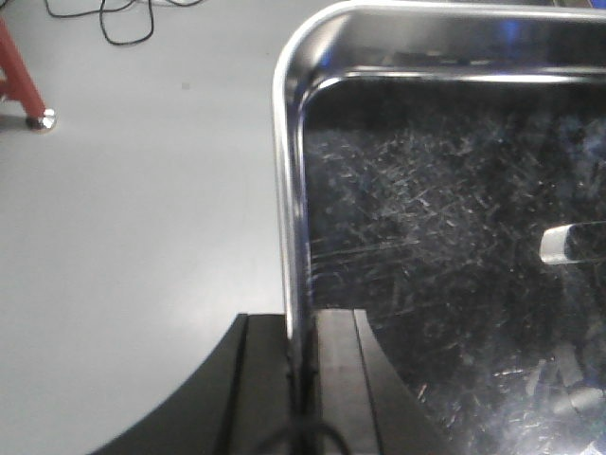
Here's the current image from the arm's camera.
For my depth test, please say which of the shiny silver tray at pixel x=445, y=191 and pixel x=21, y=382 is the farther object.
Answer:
pixel x=21, y=382
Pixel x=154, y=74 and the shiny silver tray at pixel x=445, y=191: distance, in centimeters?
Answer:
148.5
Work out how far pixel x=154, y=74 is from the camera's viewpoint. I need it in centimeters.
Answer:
154.8
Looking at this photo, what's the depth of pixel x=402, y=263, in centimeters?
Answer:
21.0
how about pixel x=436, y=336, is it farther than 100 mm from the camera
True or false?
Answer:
true
